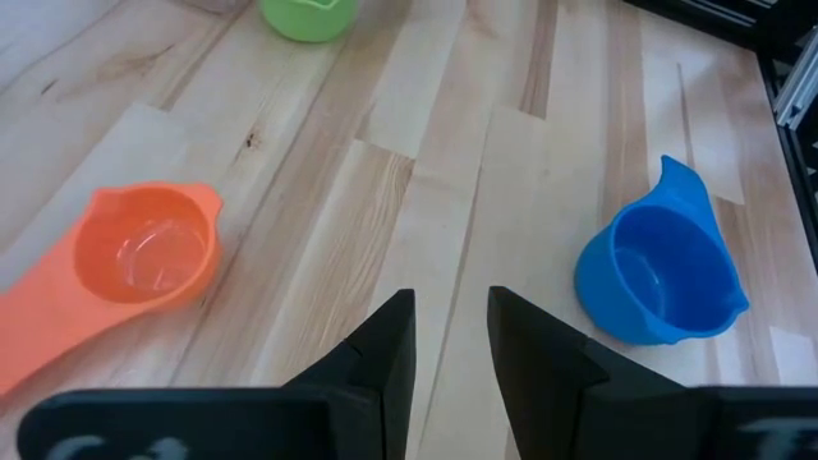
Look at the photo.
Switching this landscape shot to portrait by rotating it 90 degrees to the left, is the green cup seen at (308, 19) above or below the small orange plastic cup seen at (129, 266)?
Above.
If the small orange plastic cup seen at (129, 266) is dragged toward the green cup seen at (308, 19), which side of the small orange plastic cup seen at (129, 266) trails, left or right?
Left.
